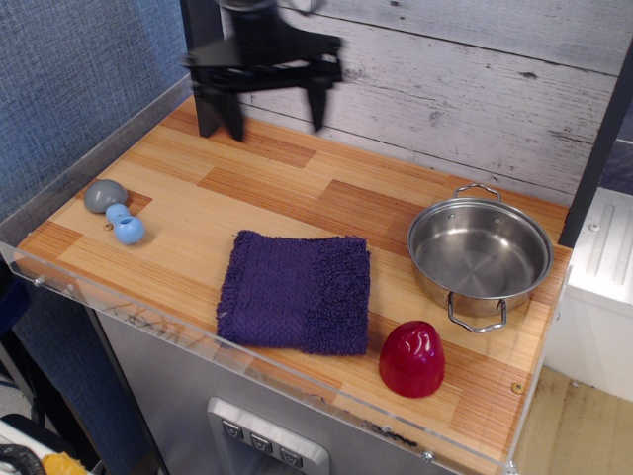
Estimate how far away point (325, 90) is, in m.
0.40
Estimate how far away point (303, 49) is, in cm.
38.1
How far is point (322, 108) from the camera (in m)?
0.41
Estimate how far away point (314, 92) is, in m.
0.40
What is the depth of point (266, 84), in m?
0.40
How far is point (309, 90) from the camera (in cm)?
39.4
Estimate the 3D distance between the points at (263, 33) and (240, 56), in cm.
2.3
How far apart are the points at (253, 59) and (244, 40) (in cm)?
1.6
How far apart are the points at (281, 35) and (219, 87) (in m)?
0.06
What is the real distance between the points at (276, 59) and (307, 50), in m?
0.02
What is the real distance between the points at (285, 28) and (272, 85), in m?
0.04
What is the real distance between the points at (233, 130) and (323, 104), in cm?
6.6
